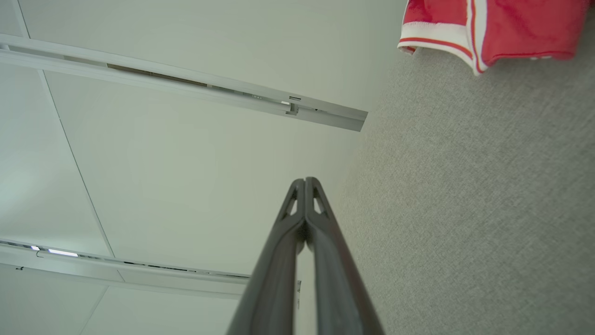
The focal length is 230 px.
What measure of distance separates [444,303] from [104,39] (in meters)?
0.913

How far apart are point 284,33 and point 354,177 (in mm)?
436

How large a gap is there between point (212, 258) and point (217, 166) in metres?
0.615

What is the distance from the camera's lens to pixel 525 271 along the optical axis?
0.130 meters

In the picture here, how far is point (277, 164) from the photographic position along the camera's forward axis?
856 mm

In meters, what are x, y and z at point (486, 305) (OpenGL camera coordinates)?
(0.128, -0.093, -0.148)

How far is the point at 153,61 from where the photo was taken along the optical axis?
0.647 m

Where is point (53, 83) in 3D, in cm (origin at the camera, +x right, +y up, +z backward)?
(-77.3, 26.6, -69.1)

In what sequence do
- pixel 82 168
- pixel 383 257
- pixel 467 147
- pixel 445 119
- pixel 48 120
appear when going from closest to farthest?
pixel 467 147, pixel 445 119, pixel 383 257, pixel 48 120, pixel 82 168

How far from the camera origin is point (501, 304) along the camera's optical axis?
14.0 cm

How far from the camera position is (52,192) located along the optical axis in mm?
964

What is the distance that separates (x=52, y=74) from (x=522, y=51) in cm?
106.9

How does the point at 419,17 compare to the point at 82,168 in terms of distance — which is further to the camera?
the point at 82,168

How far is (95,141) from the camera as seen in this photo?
0.813 m

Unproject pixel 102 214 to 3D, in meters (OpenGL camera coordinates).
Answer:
(-0.902, -0.222, -1.039)

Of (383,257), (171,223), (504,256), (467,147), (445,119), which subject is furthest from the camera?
(171,223)

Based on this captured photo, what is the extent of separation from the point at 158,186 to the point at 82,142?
304mm

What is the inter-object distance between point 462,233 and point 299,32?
0.593 metres

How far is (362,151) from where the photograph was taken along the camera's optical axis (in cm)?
40.1

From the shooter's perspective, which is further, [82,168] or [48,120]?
[82,168]

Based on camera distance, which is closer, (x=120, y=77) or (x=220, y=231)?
(x=120, y=77)

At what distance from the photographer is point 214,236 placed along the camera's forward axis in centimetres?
110.2

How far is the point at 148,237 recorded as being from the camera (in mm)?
1122
